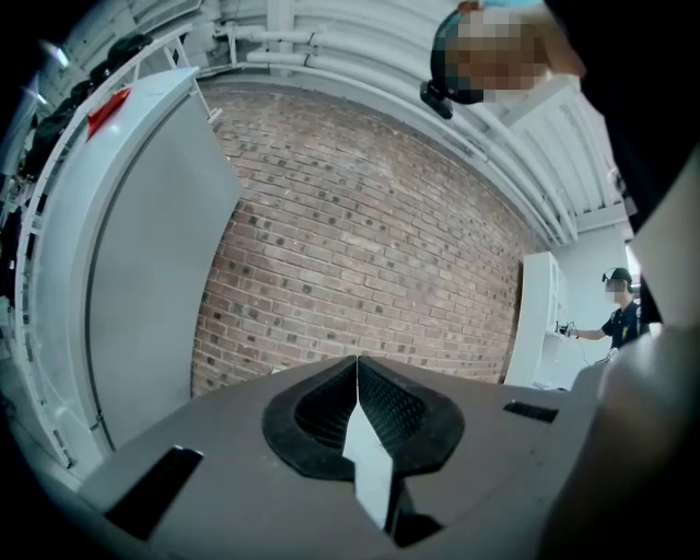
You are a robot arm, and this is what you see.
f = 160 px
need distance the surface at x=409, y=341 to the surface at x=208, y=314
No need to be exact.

999 millimeters

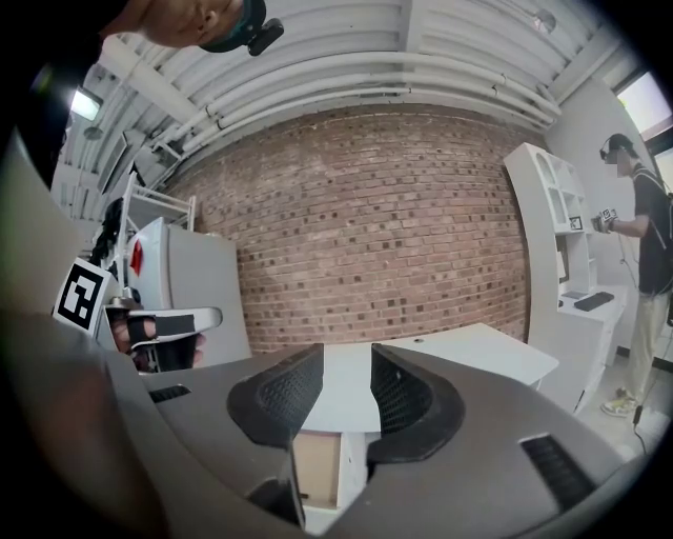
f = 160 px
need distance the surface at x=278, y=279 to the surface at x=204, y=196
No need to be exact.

1086 millimeters

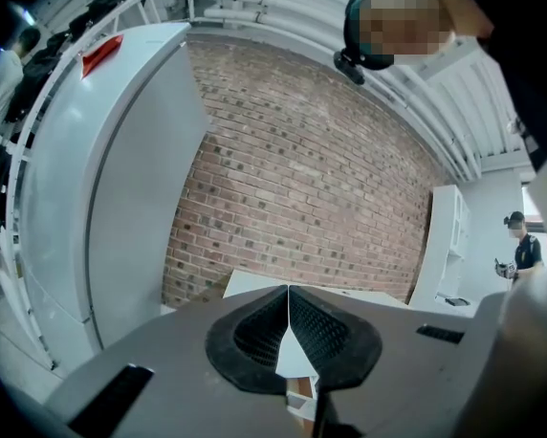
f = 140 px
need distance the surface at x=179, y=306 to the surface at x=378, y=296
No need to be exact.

1354 millimeters

